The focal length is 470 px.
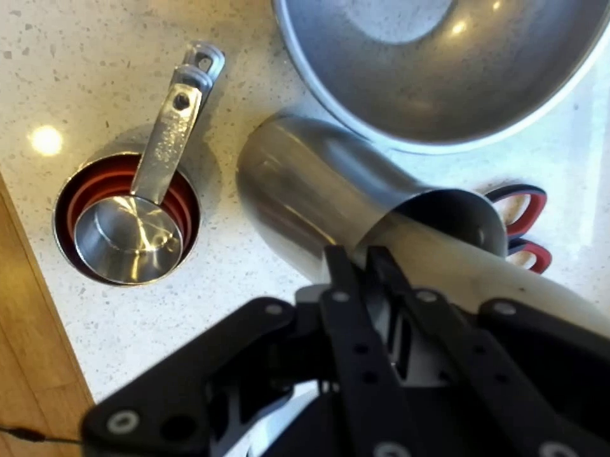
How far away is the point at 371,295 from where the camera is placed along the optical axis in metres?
0.162

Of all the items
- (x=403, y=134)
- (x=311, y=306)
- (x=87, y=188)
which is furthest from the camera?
(x=403, y=134)

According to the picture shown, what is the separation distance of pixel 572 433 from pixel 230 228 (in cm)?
28.2

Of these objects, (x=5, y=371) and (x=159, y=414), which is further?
(x=5, y=371)

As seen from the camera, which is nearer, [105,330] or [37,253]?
[37,253]

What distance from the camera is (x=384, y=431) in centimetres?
7.3

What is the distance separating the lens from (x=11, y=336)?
1.289 meters

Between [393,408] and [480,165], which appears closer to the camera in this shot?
[393,408]

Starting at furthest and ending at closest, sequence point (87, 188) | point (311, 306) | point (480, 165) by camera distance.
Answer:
point (480, 165)
point (87, 188)
point (311, 306)

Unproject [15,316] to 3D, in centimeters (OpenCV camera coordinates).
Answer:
(-82.5, 25.1, 127.4)

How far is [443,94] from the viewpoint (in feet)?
1.031

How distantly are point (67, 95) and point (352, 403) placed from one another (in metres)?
0.277

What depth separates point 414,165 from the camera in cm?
35.7

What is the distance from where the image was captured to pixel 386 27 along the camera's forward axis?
30.9 cm

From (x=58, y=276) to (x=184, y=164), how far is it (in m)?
0.122

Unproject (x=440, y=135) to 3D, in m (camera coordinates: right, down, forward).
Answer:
(0.080, -0.055, 0.283)

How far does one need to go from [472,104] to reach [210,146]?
17.3 centimetres

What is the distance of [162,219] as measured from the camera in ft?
0.878

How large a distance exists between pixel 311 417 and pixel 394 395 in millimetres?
16

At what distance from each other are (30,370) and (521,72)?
150.9 cm

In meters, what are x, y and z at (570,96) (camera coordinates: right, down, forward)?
(0.200, -0.100, 0.368)

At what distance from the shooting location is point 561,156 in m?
0.387

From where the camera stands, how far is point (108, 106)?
289 millimetres
